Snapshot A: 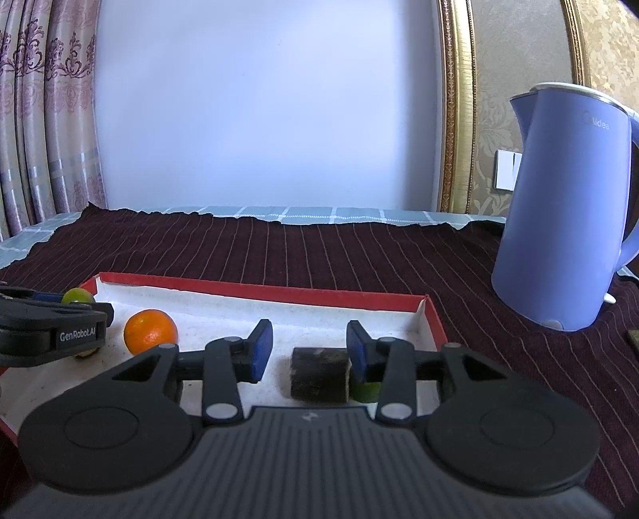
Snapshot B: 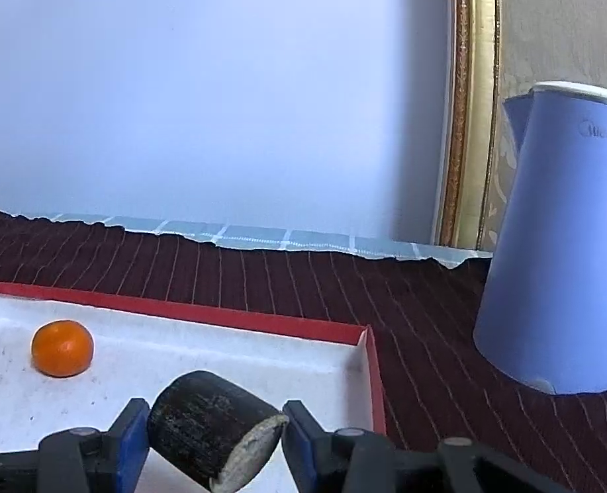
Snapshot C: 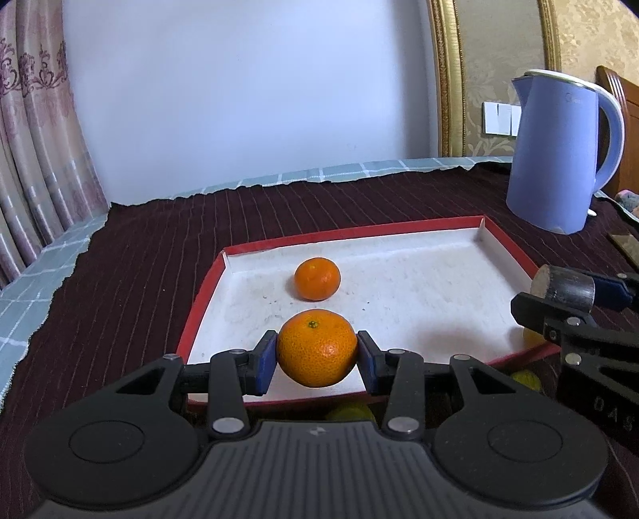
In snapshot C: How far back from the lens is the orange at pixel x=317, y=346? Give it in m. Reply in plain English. 0.123 m from the camera.
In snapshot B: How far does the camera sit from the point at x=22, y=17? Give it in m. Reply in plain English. I'd estimate 0.917 m.
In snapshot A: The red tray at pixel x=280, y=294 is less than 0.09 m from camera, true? No.
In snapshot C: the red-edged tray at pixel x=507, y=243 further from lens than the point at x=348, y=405 Yes.
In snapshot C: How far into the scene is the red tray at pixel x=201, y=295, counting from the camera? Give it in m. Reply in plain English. Maybe 0.265 m.
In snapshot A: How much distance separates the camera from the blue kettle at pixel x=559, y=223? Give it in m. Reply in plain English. I'd estimate 0.194 m.
